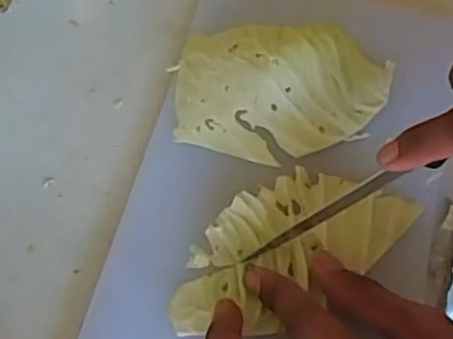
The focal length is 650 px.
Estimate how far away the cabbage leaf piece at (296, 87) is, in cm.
33.3
